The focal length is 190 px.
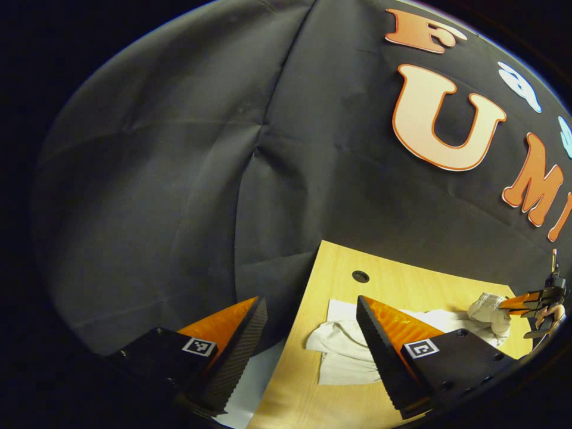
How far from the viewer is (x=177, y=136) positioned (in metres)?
0.273

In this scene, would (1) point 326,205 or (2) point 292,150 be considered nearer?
(2) point 292,150

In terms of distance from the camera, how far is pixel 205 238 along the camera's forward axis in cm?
40.3

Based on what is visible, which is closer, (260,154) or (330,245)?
(260,154)

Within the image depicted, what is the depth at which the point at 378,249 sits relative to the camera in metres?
0.567

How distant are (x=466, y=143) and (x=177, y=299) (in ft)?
2.807

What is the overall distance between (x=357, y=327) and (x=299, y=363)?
150 mm

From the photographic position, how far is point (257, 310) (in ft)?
0.393

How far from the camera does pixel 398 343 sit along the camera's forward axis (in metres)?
0.063

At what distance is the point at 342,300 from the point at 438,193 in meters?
0.418

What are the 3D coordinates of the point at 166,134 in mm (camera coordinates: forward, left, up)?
(255, 211, 153)

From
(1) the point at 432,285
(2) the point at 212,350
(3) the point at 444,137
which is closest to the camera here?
(2) the point at 212,350

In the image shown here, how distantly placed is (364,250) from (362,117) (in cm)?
46.5

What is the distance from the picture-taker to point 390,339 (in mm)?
69

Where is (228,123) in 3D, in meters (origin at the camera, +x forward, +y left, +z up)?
(0.335, 0.122, 0.208)

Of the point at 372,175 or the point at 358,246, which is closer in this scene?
the point at 372,175

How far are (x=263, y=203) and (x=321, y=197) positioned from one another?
6.36 inches

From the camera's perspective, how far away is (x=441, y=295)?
1.407 ft

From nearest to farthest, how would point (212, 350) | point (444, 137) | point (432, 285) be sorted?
point (212, 350), point (444, 137), point (432, 285)

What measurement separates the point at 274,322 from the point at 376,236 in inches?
20.22

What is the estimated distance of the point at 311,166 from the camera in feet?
1.489

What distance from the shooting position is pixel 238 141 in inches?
14.60

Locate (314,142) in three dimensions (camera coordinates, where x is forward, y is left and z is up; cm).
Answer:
(41.9, -6.2, 19.5)
